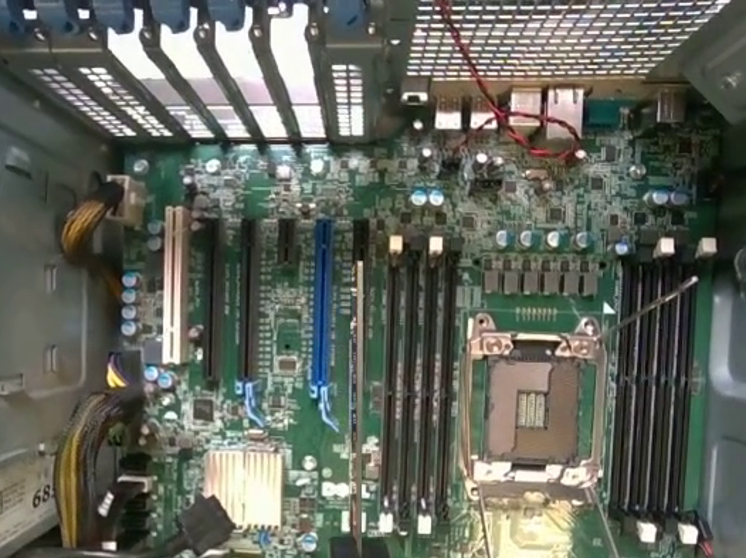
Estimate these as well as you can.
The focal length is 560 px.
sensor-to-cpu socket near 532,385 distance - 30.3 centimeters
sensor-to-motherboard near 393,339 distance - 30.8 centimeters
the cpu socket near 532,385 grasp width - 7.8 centimeters
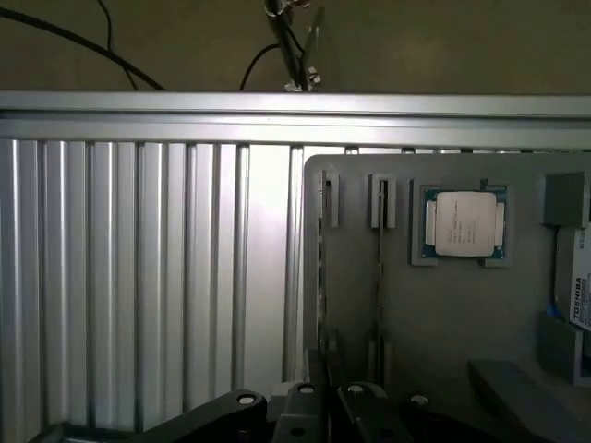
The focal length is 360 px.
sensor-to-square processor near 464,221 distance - 23.4 centimeters
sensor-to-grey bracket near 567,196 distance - 21.8 centimeters
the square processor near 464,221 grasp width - 5.0 centimeters
